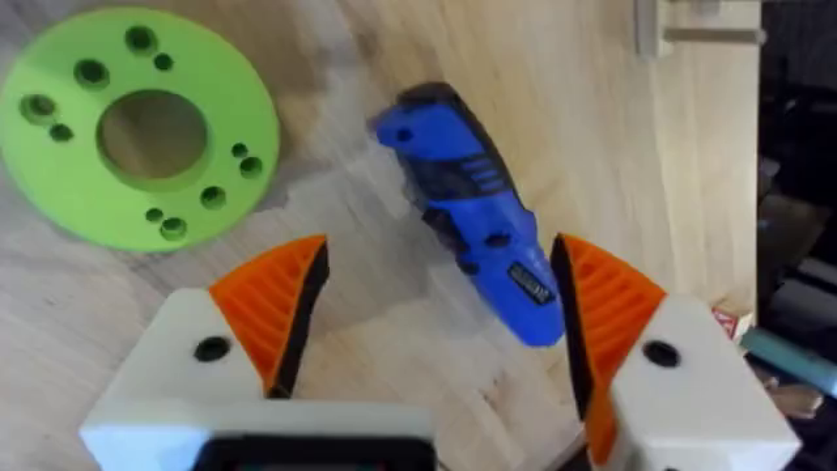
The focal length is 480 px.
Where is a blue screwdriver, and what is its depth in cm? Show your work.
Location: (478, 224)
Edges: (442, 239), (517, 196)
Apparent size = sqrt((517 - 442)^2 + (239 - 196)^2) = 86 px
Physical size: about 4.6 cm
Distance from the camera = focal length * physical size / apparent size = 480 * 4.6 / 86 = 25.7 cm
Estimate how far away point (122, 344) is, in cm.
21.3
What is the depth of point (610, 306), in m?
0.14
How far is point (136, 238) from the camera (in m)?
0.18
